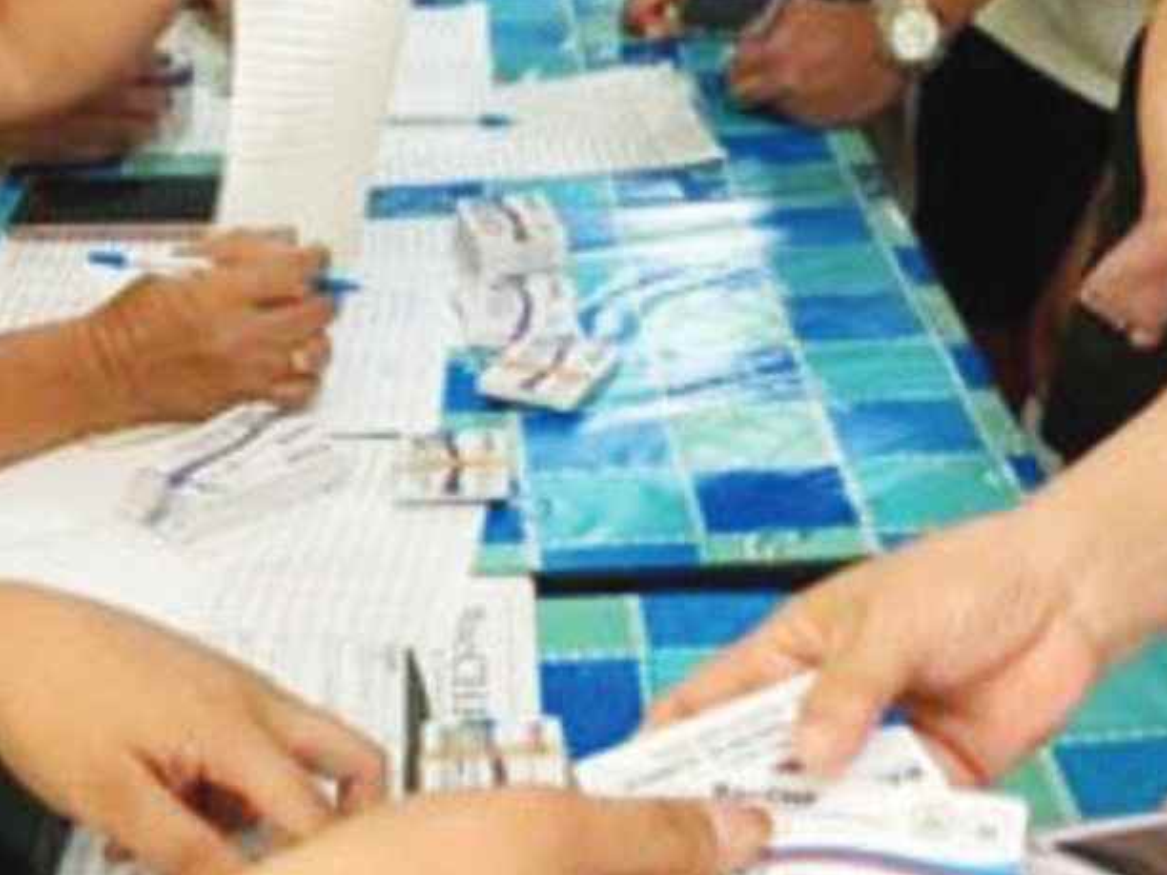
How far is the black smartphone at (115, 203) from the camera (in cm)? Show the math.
Edge pixels: (17, 201), (217, 199)
Actual span across the view ≈ 15.0 cm
Span in the image = √((217 - 17)² + (201 - 199)²) = 200 px
Focal length ≈ 2280 px
Depth = focal length · actual span / span in the image = 2280 · 15.0 / 200 = 171.0 cm
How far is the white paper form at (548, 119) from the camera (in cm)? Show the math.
Edge pixels: (379, 147), (704, 117)
Actual span across the view ≈ 26.2 cm
Span in the image = √((704 - 379)² + (147 - 117)²) = 326 px
Depth = focal length · actual span / span in the image = 2280 · 26.2 / 326 = 183.2 cm
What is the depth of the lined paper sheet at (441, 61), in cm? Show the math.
Edge pixels: (440, 3), (440, 122)
Actual span across the view ≈ 10.2 cm
Span in the image = 122 - 3 = 119 px
Depth = focal length · actual span / span in the image = 2280 · 10.2 / 119 = 195.4 cm
